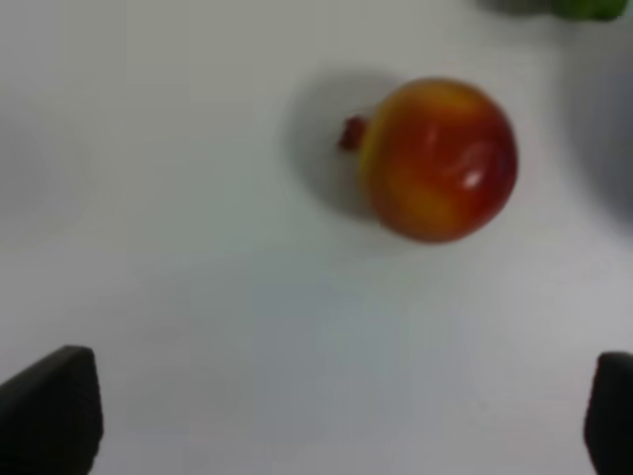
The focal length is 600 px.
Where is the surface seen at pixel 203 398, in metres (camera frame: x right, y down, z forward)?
(-0.061, 0.090, 0.331)

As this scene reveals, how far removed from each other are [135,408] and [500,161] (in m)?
0.227

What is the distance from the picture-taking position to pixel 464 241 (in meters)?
0.343

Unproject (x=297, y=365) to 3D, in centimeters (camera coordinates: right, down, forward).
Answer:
(-1.0, 7.3, 33.6)

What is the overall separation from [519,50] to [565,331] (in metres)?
0.163

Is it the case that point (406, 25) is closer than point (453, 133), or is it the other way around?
point (453, 133)

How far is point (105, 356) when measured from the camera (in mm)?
323

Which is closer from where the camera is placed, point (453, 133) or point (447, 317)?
point (453, 133)

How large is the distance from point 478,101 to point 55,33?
8.24 inches

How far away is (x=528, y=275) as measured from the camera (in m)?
0.348

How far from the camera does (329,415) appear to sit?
338mm

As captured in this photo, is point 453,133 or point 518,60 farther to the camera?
point 518,60

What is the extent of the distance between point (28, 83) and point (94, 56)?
0.035m

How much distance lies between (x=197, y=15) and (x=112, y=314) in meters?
0.162

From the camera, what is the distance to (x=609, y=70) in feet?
1.150

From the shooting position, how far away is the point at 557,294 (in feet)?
1.149

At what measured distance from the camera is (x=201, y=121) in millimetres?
318

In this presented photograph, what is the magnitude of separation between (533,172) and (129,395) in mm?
257

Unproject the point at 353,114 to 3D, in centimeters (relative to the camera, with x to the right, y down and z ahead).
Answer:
(2.1, -6.5, 32.8)

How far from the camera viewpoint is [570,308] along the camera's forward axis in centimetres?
35.1

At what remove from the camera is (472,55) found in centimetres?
34.4
